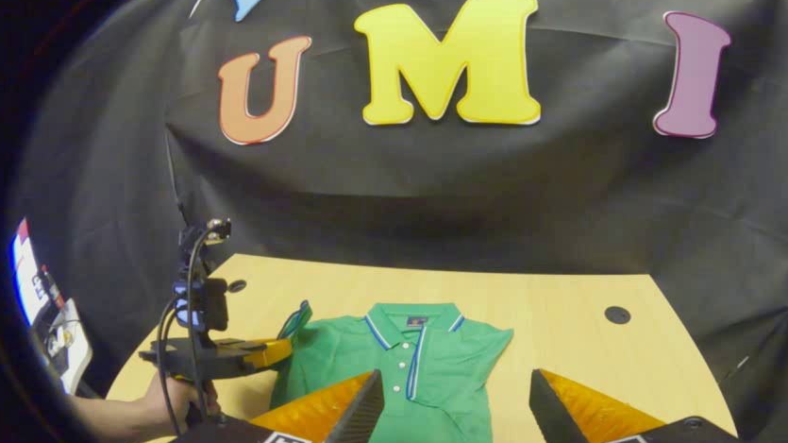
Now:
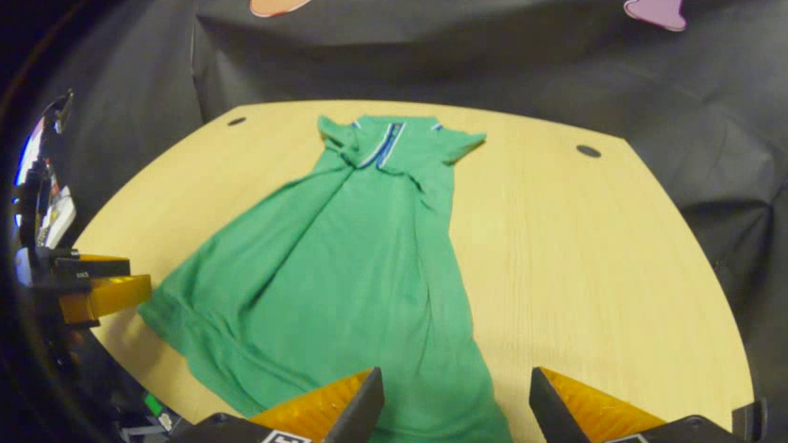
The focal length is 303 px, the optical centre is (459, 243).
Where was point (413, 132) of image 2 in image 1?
[436, 340]
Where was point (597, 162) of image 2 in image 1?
[627, 329]
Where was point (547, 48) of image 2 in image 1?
[567, 192]
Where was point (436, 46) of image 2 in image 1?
[441, 199]
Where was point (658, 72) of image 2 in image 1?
[686, 197]
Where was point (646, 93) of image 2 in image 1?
[674, 223]
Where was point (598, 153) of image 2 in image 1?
[627, 314]
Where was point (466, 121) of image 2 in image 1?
[487, 302]
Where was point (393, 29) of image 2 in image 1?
[387, 177]
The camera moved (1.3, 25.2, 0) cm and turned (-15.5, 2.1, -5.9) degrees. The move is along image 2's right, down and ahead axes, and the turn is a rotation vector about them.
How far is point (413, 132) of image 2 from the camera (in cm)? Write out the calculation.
In image 1: (436, 340)
Lens distortion: too large to triangulate
Depth by eye: about 48.4 cm
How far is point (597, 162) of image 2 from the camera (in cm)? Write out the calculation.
In image 1: (627, 329)
Lens distortion: too large to triangulate
Depth by eye: about 51.3 cm
